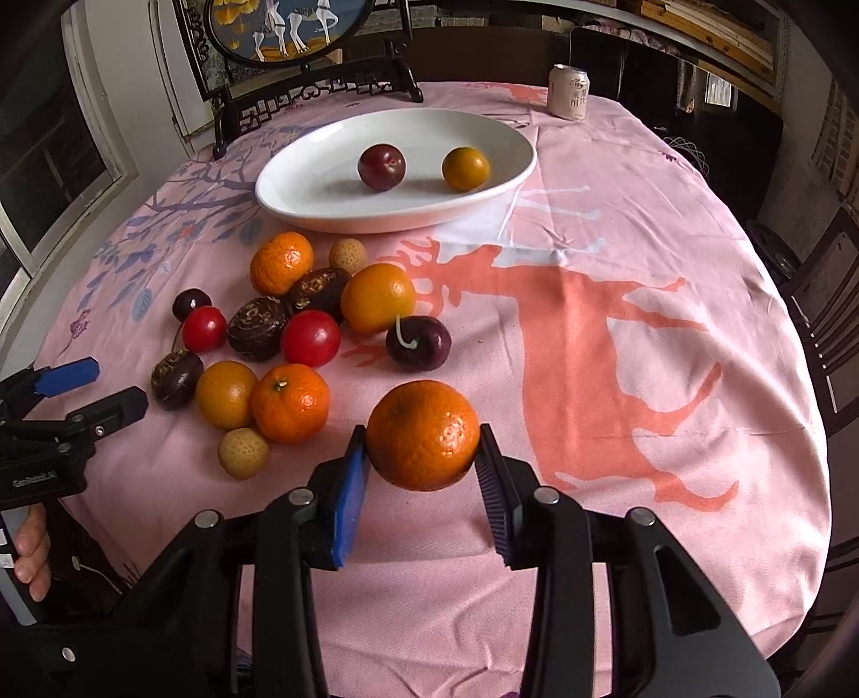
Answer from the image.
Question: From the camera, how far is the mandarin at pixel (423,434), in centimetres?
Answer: 10

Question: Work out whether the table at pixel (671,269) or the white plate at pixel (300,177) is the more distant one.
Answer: white plate

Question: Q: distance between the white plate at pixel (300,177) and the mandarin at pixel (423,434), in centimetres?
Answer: 30

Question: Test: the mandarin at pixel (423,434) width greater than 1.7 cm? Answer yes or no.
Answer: Yes

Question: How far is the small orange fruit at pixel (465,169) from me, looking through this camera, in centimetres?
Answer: 23

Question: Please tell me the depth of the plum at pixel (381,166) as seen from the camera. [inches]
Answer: 9

